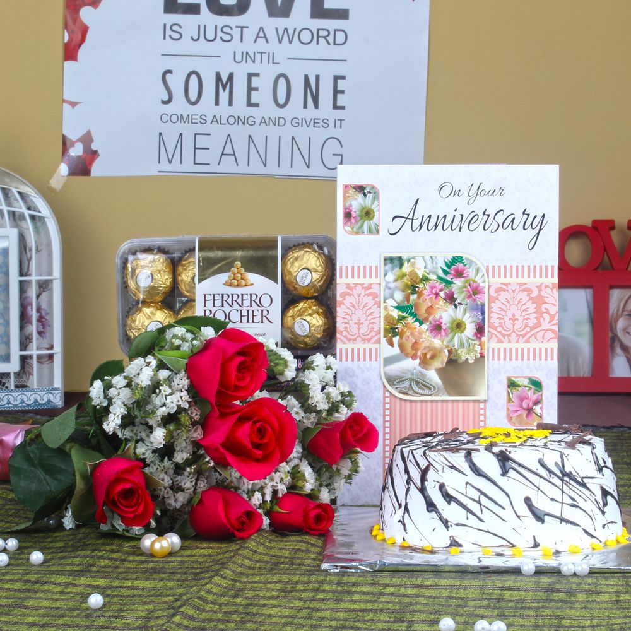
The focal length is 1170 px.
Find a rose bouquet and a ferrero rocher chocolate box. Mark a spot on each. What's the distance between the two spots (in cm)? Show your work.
Rose bouquet: pixel (198, 440), depth ≈ 69.2 cm
Ferrero rocher chocolate box: pixel (231, 286), depth ≈ 82.2 cm
Difference in the image plane ≈ 9.5 cm
Depth difference = 82.2 - 69.2 = 13.0 cm
Distance = √(difference in the image plane² + depth difference²) = √(9.5² + 13.0²) = 16.1 cm
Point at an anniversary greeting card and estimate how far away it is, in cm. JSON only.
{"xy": [445, 298], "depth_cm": 78.0}
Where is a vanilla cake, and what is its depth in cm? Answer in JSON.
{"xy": [501, 490], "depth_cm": 67.3}
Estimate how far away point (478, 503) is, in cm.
67.4
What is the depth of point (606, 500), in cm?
68.7
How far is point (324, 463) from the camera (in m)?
0.755
